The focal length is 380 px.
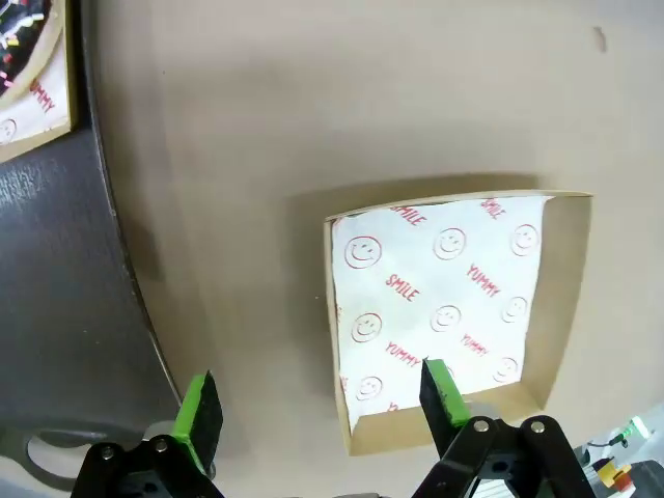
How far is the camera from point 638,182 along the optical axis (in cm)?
18.7

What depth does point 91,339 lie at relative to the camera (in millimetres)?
183

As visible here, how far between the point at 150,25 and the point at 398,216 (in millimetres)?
145

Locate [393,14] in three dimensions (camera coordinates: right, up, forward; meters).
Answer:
(0.031, 0.109, 0.144)

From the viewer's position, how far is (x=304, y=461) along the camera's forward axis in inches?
9.36

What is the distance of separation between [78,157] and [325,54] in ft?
0.402

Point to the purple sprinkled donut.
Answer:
[21,31]

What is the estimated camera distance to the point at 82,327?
0.589 feet

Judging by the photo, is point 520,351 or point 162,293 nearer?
point 162,293

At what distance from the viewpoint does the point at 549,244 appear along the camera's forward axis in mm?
179

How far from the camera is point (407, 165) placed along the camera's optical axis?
17.0 cm

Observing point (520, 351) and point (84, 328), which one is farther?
point (520, 351)

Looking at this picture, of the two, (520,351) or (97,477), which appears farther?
(520,351)

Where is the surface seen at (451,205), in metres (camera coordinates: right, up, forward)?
(0.058, 0.023, 0.166)

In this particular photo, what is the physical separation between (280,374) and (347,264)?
0.078 meters

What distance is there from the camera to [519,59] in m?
0.155

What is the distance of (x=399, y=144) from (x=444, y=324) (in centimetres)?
9.9

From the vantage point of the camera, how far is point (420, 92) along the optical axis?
15.8 cm
